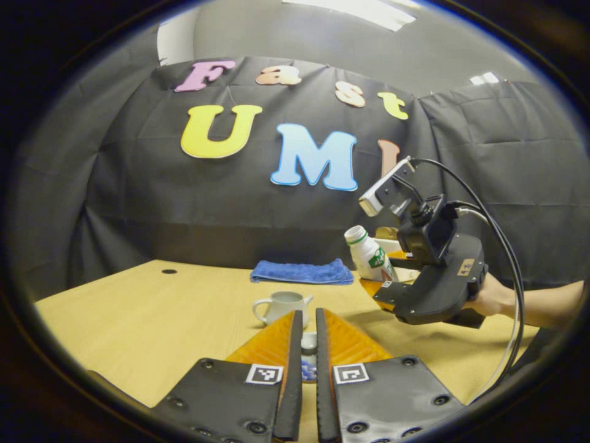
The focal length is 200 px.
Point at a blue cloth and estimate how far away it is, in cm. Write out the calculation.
Location: (330, 274)
Edges: (252, 271), (350, 271)
Apparent size = 350 − 252 = 98 px
True size ≈ 35.5 cm
Distance from the camera = focal length × true size / apparent size = 200 × 35.5 / 98 = 72.4 cm
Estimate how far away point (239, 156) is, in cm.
71.8
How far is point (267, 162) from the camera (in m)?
0.746
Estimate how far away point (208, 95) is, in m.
0.666
